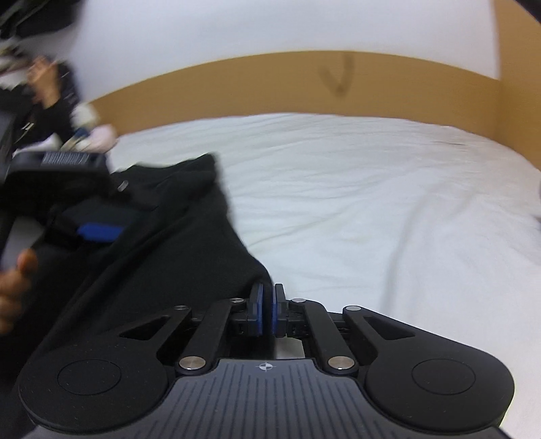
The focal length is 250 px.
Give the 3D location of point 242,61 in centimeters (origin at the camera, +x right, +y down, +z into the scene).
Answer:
(-8.2, -41.1, 48.4)

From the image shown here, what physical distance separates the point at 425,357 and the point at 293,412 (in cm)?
4.0

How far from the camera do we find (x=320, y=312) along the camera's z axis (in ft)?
0.304

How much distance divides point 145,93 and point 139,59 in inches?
5.81

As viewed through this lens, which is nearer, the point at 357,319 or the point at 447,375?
the point at 447,375

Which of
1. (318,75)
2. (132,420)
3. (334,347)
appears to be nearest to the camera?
(132,420)

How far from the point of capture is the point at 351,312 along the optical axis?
0.091 metres

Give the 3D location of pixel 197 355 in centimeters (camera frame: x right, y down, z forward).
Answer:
(-2.1, 3.1, 6.0)

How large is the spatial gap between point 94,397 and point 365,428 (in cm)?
5.8

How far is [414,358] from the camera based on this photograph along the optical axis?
56 mm

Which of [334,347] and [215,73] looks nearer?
[334,347]

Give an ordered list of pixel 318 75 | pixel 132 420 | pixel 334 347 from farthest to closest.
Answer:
pixel 318 75 > pixel 334 347 > pixel 132 420

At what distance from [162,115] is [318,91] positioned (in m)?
0.433

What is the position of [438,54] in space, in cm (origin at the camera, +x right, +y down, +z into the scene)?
(34.4, -39.1, 35.3)

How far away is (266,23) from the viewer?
0.446 m

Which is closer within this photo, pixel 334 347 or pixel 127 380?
pixel 127 380

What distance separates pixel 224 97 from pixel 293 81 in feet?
0.576

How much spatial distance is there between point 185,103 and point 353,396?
27.70 inches

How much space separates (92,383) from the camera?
0.041 m

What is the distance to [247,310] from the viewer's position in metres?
0.104

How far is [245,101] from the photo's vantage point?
532 mm

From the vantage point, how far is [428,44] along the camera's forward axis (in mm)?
348

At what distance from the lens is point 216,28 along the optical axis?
0.476 meters
